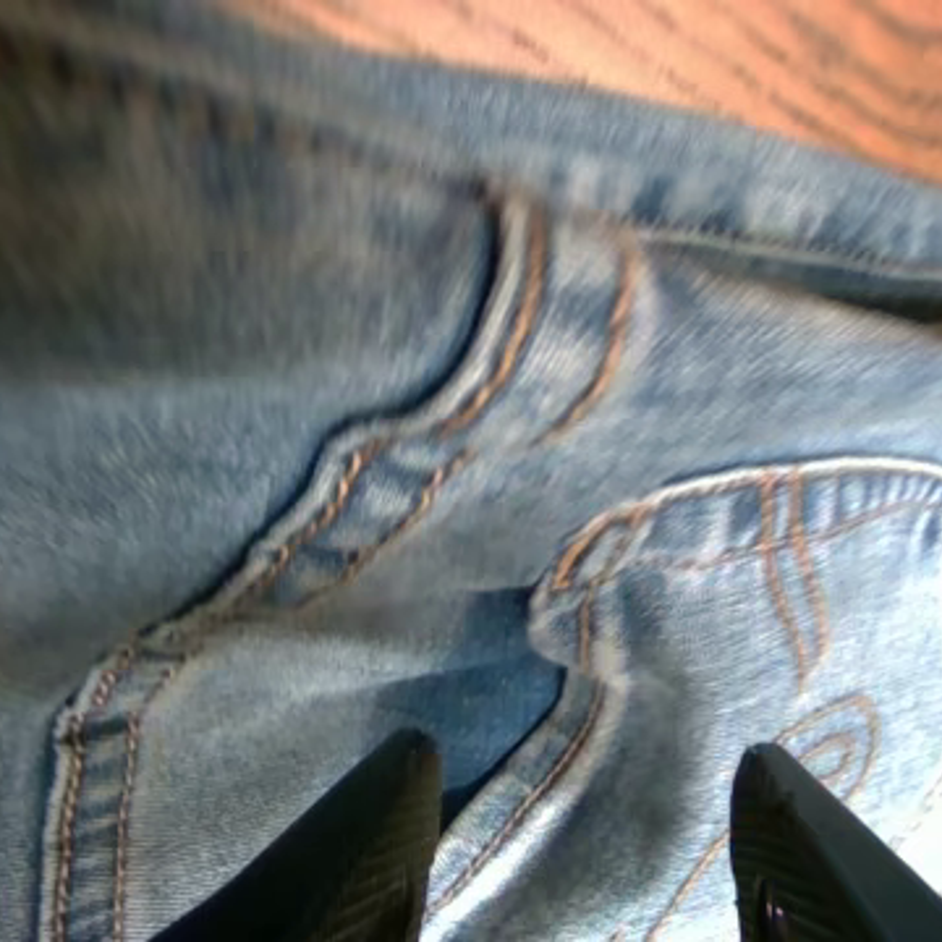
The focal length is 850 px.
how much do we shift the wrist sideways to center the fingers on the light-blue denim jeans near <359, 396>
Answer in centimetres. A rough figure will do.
Left by 3 centimetres
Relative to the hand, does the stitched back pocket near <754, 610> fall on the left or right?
Right
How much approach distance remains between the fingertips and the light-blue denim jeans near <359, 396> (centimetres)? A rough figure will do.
5 centimetres
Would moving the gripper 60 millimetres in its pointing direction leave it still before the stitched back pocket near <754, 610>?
Yes
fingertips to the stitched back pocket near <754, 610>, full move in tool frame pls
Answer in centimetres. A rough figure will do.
Right by 3 centimetres, down by 3 centimetres, forward by 7 centimetres
